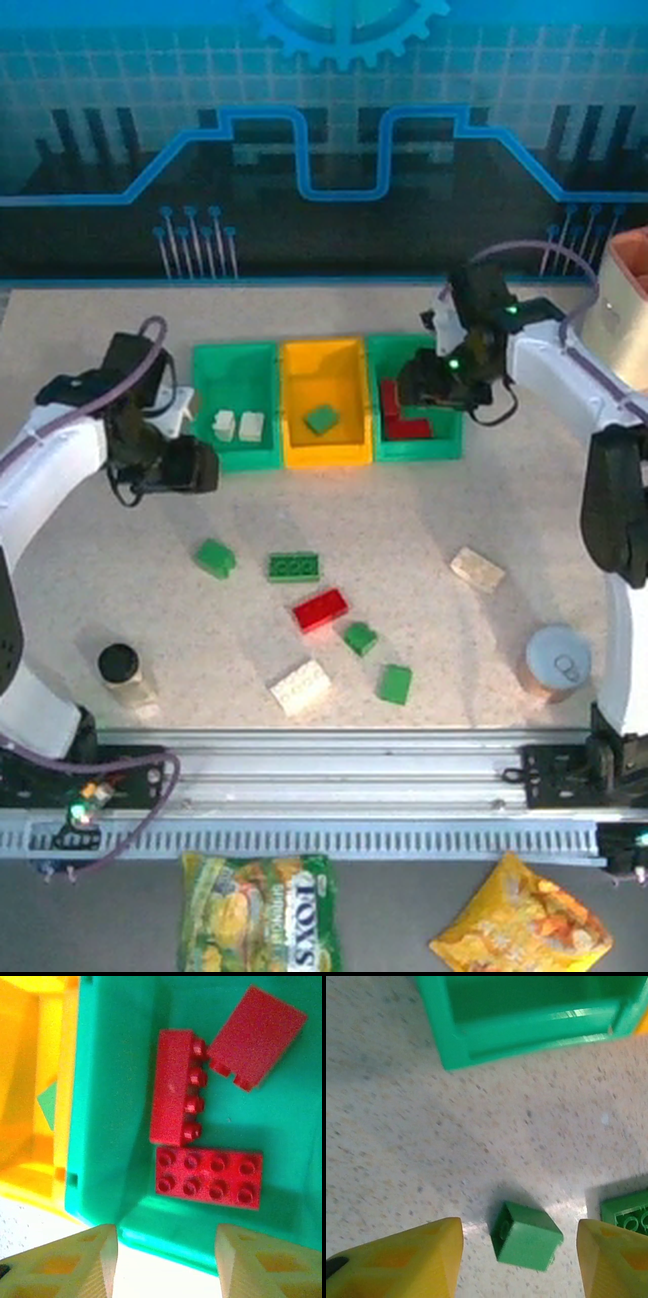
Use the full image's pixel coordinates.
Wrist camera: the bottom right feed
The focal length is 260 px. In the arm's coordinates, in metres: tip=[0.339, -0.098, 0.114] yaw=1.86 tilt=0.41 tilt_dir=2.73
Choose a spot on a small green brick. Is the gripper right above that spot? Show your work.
Small green brick: pixel (526, 1236)
Where the gripper would land: (482, 1161)
Error right in the image ≈ 0.025 m
Error up in the image ≈ -0.045 m
Image right, in the arm's axes = (cos(yaw), sin(yaw)) = (cos(1.86), sin(1.86)) = (-0.285, 0.958)
Image up, in the arm's axes = (-sin(yaw), cos(yaw)) = (-0.958, -0.285)
Move = error right · image right + error up · image up = 0.025 · (-0.285, 0.958) + (-0.045) · (-0.958, -0.285) = (0.036, 0.037) m
New position = tip + move = (0.339, -0.098) + (0.036, 0.037) = (0.375, -0.061) m
Distance to move = √(0.036² + 0.037²) = 0.052 m
Lined up (within 0.02 m)? 0.052 ≥ 0.02, so no
